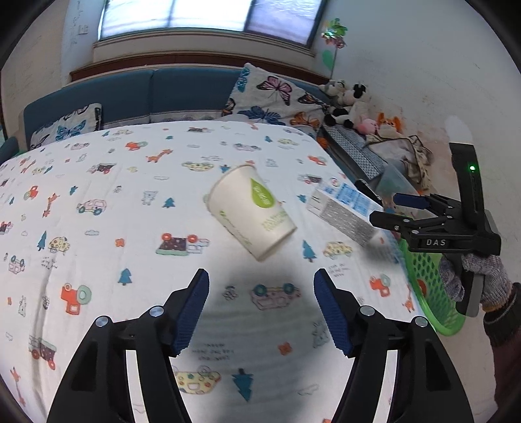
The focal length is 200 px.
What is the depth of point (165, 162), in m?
0.291
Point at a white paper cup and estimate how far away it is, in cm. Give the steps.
Pixel: (252, 211)
Opposite edges: (220, 177), (282, 241)
Span in pixels = √((282 − 220)² + (241 − 177)²) = 89 px
Actual span ≈ 8.7 cm
Distance = focal length × actual span ÷ span in pixels = 200 × 8.7 ÷ 89 = 19.6 cm
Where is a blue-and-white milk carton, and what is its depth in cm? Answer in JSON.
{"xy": [345, 213], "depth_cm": 25.7}
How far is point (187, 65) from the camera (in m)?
0.865
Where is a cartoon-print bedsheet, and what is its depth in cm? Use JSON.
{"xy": [97, 201], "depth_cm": 20.9}
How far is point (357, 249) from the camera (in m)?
0.263
